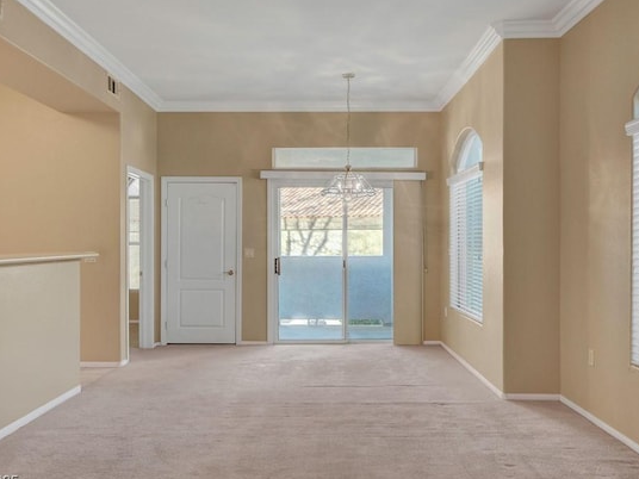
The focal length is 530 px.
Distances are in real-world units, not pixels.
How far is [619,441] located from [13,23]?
4713 mm

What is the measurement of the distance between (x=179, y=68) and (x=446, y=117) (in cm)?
303

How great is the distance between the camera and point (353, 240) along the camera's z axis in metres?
6.63

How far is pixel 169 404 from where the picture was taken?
4.11 m

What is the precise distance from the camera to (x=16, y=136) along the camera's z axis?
209 inches

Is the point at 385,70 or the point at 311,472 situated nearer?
the point at 311,472

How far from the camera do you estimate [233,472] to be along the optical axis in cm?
289

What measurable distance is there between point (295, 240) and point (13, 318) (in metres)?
3.56

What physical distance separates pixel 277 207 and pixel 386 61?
2.36 metres

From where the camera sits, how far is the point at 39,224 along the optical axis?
17.5 feet

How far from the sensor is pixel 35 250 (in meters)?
5.32

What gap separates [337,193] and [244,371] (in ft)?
6.84

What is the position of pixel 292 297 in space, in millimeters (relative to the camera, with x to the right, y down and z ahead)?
(-331, 719, 6628)

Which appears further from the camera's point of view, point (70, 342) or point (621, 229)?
point (70, 342)

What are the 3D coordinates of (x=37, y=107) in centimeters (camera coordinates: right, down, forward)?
(-278, -130, 533)

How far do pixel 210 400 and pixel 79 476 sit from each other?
1.38 m

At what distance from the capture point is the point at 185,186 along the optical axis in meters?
6.59

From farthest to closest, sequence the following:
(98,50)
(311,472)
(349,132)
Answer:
(349,132), (98,50), (311,472)

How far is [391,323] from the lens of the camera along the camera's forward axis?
661 centimetres

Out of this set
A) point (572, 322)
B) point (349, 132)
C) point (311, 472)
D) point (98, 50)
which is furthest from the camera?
point (349, 132)

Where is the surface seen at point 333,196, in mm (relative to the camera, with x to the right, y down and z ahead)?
(171, -534, 6528)

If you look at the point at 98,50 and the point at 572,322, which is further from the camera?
the point at 98,50

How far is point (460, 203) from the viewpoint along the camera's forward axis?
5696 millimetres
